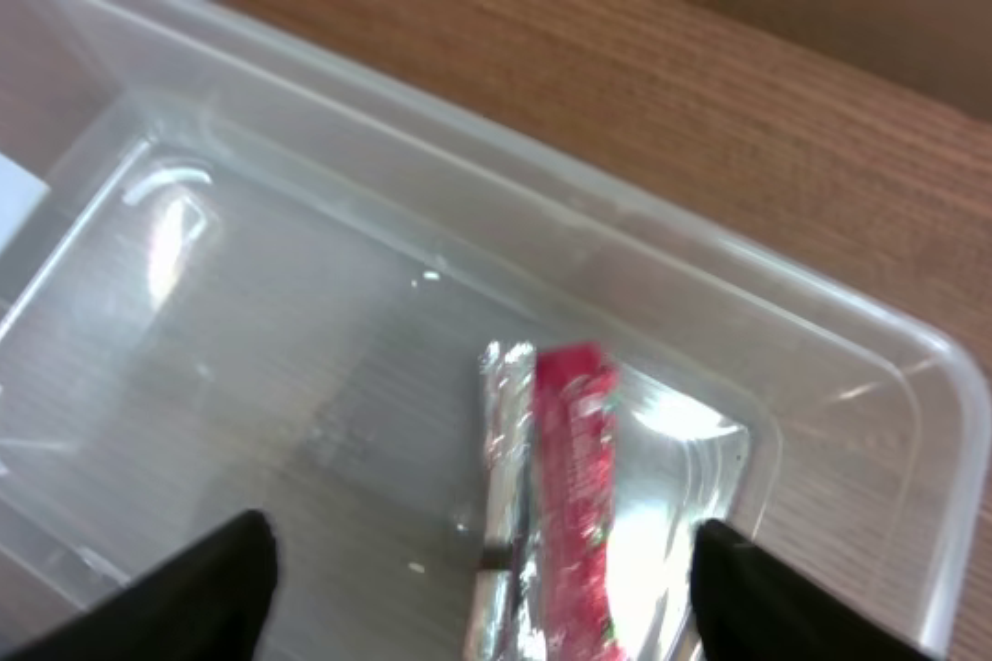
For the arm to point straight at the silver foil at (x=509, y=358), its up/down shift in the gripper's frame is 0.028 m down.
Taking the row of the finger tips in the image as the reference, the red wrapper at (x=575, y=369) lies above it.
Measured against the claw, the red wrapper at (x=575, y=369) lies right.
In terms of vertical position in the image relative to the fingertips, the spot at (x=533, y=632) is further down.
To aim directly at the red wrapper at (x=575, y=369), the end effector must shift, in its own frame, down.
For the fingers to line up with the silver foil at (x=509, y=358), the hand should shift 0.009 m to the right.
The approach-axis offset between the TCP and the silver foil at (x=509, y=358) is 0.112 m.
